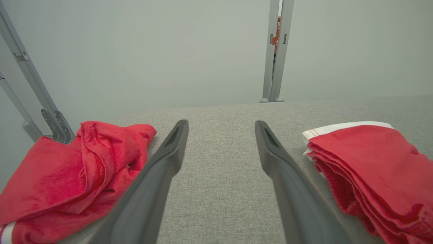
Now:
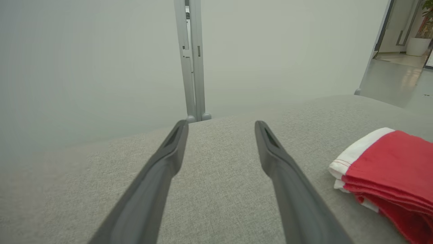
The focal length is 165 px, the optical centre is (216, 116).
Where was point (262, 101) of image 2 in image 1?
[340, 93]
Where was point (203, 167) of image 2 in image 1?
[299, 132]
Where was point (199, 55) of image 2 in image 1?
[284, 43]
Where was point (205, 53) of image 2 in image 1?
[290, 41]
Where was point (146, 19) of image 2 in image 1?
[244, 10]
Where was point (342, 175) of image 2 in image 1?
moved
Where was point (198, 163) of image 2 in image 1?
[294, 129]
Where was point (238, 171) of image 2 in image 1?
hidden
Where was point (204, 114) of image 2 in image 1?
[277, 99]
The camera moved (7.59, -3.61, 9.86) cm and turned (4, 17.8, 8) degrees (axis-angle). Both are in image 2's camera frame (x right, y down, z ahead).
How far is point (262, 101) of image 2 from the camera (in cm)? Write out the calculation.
Match in image 1: (340, 93)
Lens distortion: small
Corrected for the turn = (340, 93) rotated by (-4, -17.8, -8) degrees = (270, 96)
Shift in x = 270 - 262 = 8 px, too small to triangulate
Depth by eye ~ 75.6 cm
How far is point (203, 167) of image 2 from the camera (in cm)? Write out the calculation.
Match in image 1: (299, 132)
Lens distortion: small
Corrected for the turn = (299, 132) rotated by (-4, -17.8, -8) degrees = (244, 134)
Shift in x = 244 - 203 = 41 px
Pixels from centre = 244 - 216 = 28 px
Depth = (focal length * move right - pixels from centre * move ahead) / shift = (165 * 7.59 - 28 * 9.86) / 41 = (1252.35 - 276.08) / 41 = 976.27 / 41 = 23.8 cm
